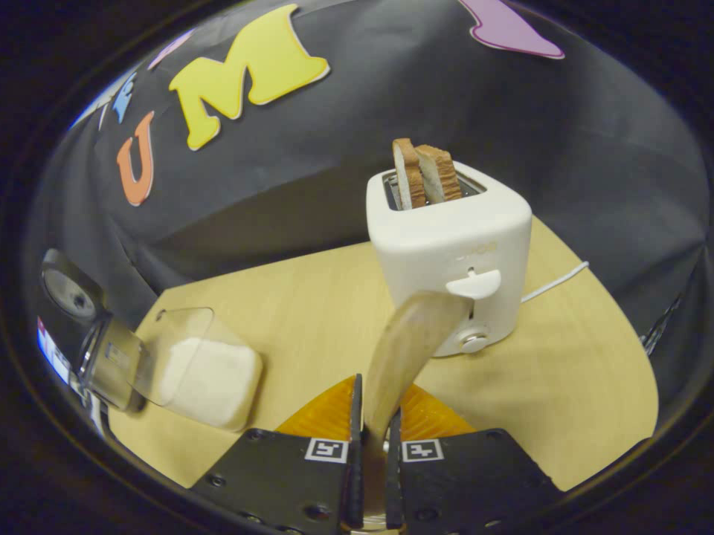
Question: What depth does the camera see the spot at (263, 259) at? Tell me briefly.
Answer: The camera is 0.570 m from the spot at (263, 259).

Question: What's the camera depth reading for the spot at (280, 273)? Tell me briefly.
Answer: Looks like 0.503 m.

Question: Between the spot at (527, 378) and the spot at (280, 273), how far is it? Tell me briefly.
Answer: Best guess: 0.477 m.

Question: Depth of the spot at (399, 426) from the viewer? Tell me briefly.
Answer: The spot at (399, 426) sits about 0.078 m away.

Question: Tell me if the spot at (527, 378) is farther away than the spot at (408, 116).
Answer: No

